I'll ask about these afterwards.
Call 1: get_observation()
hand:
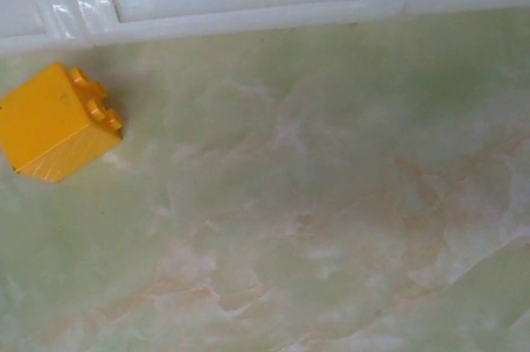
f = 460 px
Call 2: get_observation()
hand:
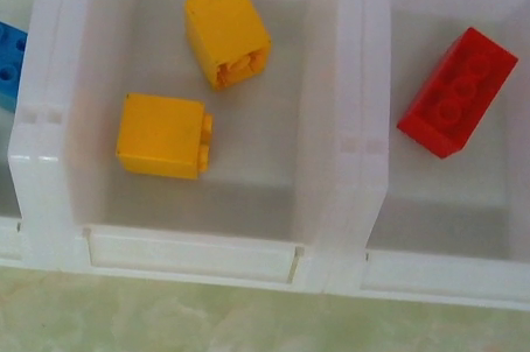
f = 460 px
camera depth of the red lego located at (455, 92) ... 0.239 meters
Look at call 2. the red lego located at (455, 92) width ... 0.034 meters
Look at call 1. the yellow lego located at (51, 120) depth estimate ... 0.182 meters
